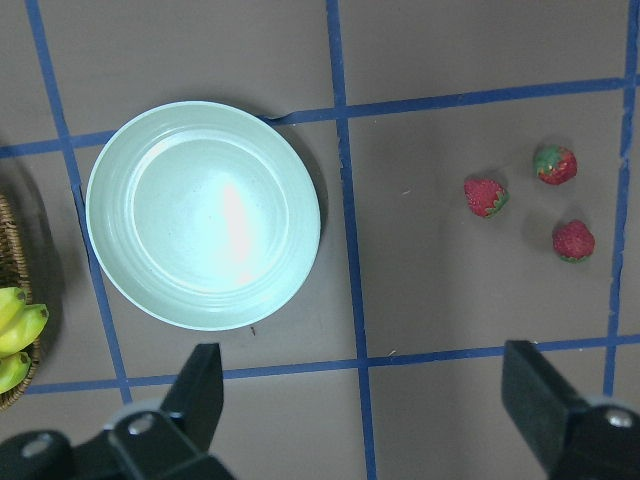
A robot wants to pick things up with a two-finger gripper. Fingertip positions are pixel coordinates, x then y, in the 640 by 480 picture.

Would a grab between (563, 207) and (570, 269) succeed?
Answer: Yes

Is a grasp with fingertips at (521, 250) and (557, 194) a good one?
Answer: No

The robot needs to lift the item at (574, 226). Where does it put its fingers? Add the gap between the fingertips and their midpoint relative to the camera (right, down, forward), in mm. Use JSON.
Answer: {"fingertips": [[548, 265], [586, 211]], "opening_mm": 56, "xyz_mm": [210, 0, 410]}

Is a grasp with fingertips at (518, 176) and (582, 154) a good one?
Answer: Yes

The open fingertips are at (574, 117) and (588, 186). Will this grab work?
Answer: No

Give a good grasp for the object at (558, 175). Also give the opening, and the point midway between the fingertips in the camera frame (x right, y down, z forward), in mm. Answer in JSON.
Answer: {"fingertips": [[538, 194], [561, 133]], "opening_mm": 53, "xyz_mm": [187, -63, 394]}

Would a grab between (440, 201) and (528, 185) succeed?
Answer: Yes

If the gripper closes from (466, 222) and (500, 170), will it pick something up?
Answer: Yes

